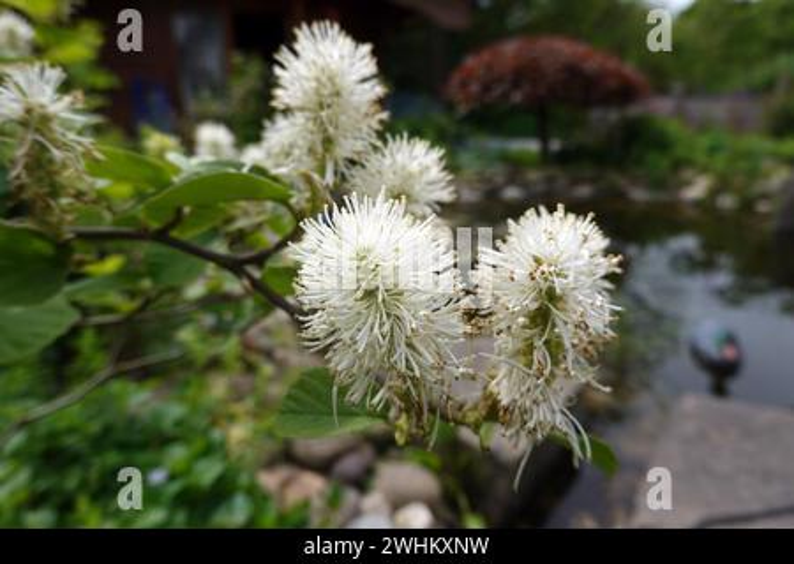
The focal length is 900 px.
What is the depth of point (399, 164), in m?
0.22
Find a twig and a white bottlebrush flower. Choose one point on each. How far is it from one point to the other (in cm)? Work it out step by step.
Twig: pixel (196, 252), depth ≈ 23.3 cm
White bottlebrush flower: pixel (546, 316), depth ≈ 18.6 cm
Offset in the image plane ≈ 8.4 cm
Depth offset = 23.3 − 18.6 = 4.7 cm
Distance = √(offset in the image plane² + depth offset²) = √(8.4² + 4.7²) = 9.6 cm
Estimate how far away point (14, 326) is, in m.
0.27
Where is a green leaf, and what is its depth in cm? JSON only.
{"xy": [212, 192], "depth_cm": 20.4}
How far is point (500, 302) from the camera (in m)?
0.18
